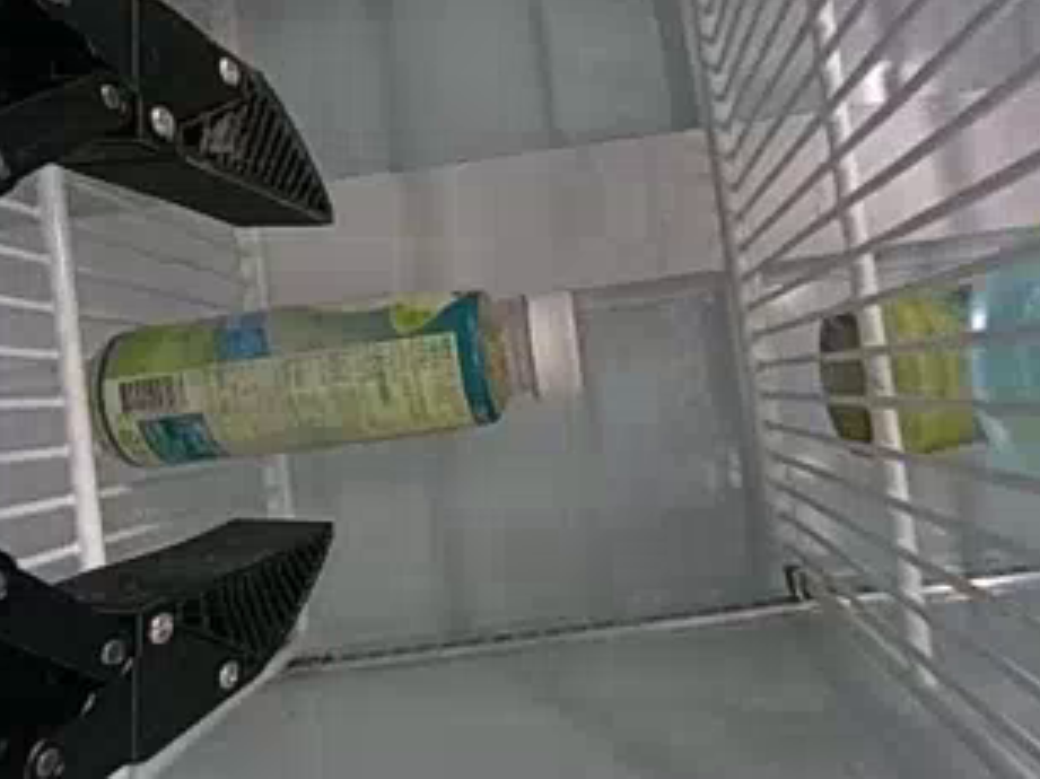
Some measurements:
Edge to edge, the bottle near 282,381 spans 5.1 cm.
